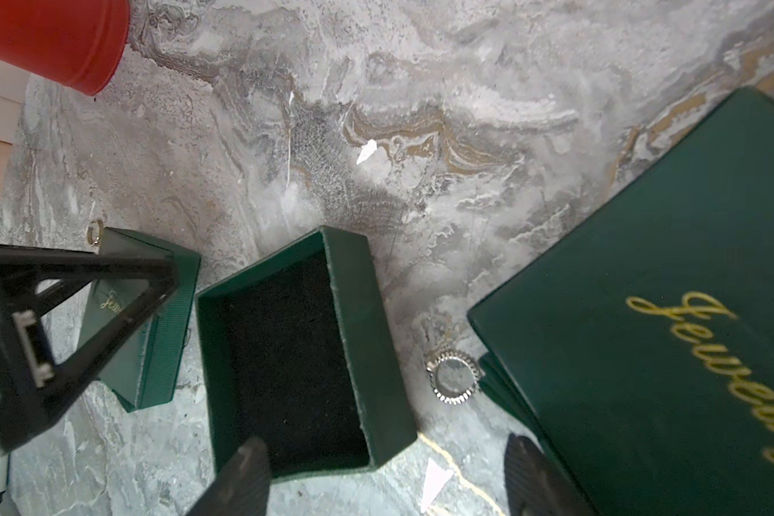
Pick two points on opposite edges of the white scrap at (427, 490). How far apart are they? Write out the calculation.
Real span: about 1.7 cm
Edge pixels: (419, 505), (441, 467)
Apparent span = sqrt((441 - 419)^2 + (505 - 467)^2) = 44 px
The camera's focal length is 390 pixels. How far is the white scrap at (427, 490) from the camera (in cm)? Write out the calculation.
Distance = focal length * real span / apparent span = 390 * 1.7 / 44 = 15.1 cm
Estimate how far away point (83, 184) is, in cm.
32.8
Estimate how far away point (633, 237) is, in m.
0.095
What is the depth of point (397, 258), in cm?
16.7
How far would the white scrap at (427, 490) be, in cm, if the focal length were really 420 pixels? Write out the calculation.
Distance = focal length * real span / apparent span = 420 * 1.7 / 44 = 16.2 cm
